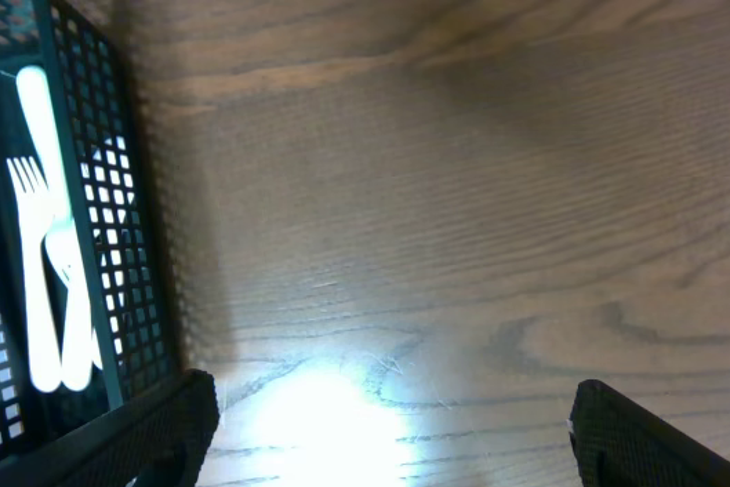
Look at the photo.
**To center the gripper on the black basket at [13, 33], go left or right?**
left

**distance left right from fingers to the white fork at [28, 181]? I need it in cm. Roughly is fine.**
left by 24 cm

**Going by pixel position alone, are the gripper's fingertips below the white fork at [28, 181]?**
yes

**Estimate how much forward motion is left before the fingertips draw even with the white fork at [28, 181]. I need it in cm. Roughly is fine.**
21 cm

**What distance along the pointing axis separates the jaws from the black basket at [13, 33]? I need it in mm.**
245 mm

